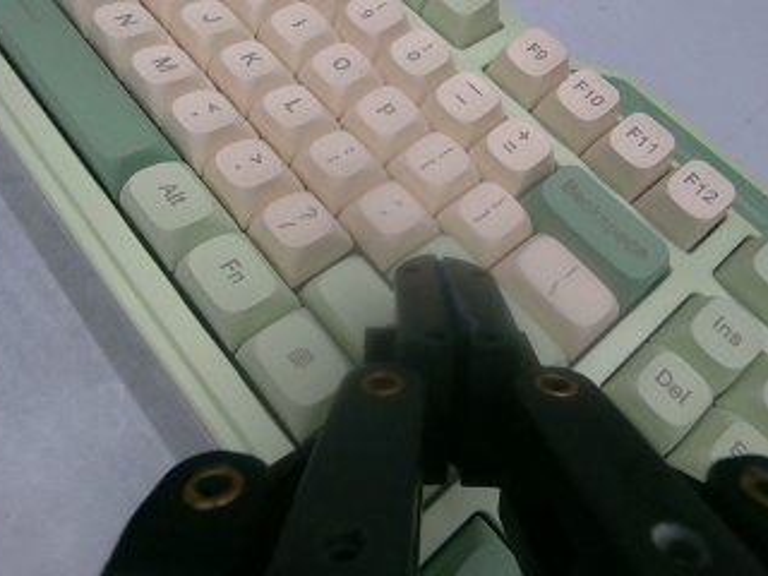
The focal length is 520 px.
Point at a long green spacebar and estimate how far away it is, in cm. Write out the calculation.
Pixel: (118, 140)
Edges: (43, 102), (100, 58)
Size in pixels = sqrt((100 - 43)^2 + (102 - 58)^2) = 72 px
Physical size ≈ 1.7 cm
Distance from the camera = focal length * physical size / size in pixels = 520 * 1.7 / 72 = 12.3 cm
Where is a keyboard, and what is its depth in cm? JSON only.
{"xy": [270, 145], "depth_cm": 12.9}
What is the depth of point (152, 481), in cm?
11.2
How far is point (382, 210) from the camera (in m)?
0.119
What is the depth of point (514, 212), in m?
0.124
